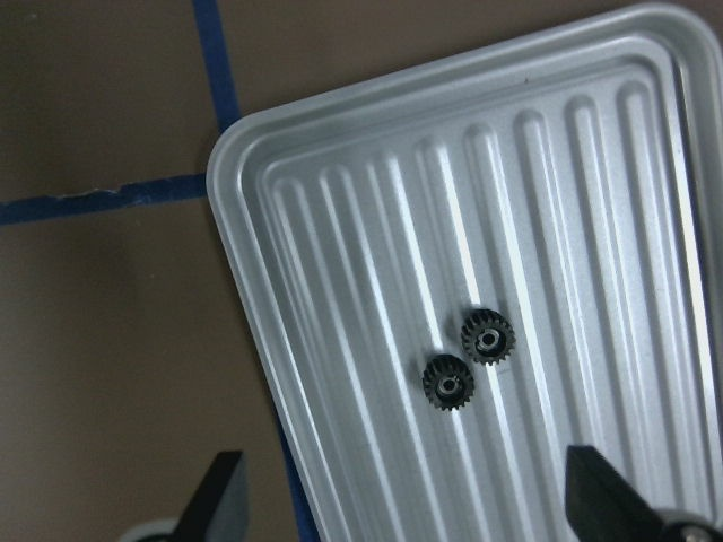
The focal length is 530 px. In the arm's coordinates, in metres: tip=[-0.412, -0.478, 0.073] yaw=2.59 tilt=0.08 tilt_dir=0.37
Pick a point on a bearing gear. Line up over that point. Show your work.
Bearing gear: at (447, 381)
Spot straight below the gripper: (399, 371)
Offset right in the picture ~ 0.020 m
Offset up in the picture ~ -0.003 m
Picture right, in the arm's axes = (cos(yaw), sin(yaw)) = (cos(2.59), sin(2.59)) = (-0.852, 0.524)
Picture up, in the arm's axes = (-sin(yaw), cos(yaw)) = (-0.524, -0.852)
Move = offset right * picture right + offset up * picture up = 0.020 * (-0.852, 0.524) + (-0.003) * (-0.524, -0.852) = (-0.015, 0.013) m
Goal = tip + move = (-0.412, -0.478) + (-0.015, 0.013) = (-0.427, -0.465) m
Distance to move = sqrt((-0.015)**2 + 0.013**2) = 0.01985 m
Lined up to begin with (within 0.02 m)? 0.01985 < 0.02, so yes
